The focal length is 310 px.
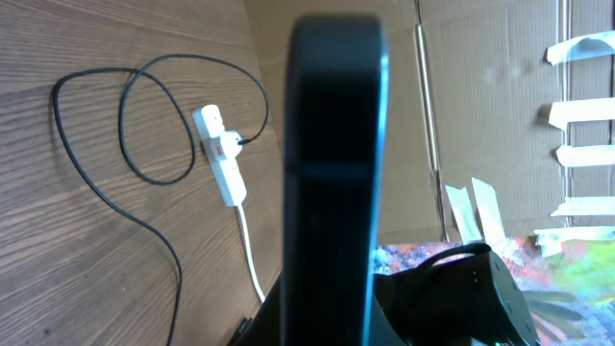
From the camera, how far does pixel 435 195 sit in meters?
0.88

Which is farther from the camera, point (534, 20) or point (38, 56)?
point (534, 20)

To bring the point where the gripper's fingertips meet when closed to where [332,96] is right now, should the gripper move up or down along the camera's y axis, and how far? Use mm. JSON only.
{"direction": "up", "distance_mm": 45}

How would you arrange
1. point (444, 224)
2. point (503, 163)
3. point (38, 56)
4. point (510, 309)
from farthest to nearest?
1. point (444, 224)
2. point (503, 163)
3. point (38, 56)
4. point (510, 309)

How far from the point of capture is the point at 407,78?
0.81 metres

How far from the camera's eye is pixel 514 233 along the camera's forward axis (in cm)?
86.4

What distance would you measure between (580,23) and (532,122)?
227 mm

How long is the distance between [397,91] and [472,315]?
0.72 m

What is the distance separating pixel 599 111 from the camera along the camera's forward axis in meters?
0.73

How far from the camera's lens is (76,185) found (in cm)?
36.0

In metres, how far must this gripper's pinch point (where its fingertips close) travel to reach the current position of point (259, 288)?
0.67

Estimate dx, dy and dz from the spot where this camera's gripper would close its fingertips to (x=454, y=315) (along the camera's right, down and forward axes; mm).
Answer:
(90, 53, 94)

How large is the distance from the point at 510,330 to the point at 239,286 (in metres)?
0.56

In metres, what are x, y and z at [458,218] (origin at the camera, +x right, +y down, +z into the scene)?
(0.430, 0.129, 0.888)

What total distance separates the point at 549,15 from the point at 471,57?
0.565 feet

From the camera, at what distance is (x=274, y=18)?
33.85 inches

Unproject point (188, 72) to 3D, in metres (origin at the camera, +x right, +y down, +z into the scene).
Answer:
(-0.226, -0.191, 0.589)

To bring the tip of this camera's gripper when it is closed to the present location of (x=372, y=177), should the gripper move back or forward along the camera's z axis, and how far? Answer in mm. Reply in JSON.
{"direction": "back", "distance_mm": 48}

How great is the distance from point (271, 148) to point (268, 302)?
0.85 meters

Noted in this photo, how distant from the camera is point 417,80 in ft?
2.64

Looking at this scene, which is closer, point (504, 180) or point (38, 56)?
point (38, 56)

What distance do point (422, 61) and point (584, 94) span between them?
378 millimetres

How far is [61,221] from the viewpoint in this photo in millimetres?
340

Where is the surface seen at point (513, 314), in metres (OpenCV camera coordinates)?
(0.120, 0.082, 0.180)

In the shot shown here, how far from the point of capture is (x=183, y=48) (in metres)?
0.58

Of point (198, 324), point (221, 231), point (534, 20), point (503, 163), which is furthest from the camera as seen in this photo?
point (503, 163)
